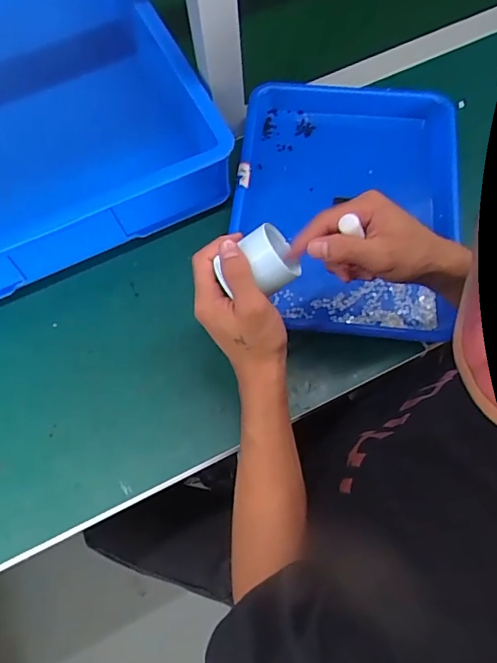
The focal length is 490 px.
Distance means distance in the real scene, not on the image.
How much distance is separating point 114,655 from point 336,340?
92.0 cm

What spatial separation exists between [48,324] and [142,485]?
205mm

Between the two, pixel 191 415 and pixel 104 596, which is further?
pixel 104 596

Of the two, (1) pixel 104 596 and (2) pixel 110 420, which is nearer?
(2) pixel 110 420

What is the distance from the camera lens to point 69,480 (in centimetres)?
47.8

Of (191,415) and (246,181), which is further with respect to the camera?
(246,181)

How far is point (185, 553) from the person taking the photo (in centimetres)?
64.3

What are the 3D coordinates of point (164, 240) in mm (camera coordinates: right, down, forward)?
(-97, -106, 564)

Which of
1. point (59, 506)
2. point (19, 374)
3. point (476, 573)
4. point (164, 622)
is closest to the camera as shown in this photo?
point (476, 573)

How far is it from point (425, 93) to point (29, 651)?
1266 mm

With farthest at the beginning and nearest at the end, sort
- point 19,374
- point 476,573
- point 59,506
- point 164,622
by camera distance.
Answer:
point 164,622, point 19,374, point 59,506, point 476,573

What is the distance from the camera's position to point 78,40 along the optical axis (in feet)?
2.311

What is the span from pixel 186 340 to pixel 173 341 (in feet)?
0.051

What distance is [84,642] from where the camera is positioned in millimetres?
1044

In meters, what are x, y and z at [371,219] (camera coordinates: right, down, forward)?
(0.094, -0.086, 0.376)

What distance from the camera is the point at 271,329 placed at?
0.383 metres

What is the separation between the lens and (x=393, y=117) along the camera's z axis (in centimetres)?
60.0

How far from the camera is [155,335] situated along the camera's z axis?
21.22 inches

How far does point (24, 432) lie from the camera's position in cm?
50.0

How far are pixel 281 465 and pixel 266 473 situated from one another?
1.3 centimetres

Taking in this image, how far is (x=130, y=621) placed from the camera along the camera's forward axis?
1.044 metres

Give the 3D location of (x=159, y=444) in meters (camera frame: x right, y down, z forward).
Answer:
(-0.089, 0.113, 0.488)

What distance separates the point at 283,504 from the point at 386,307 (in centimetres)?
24.6
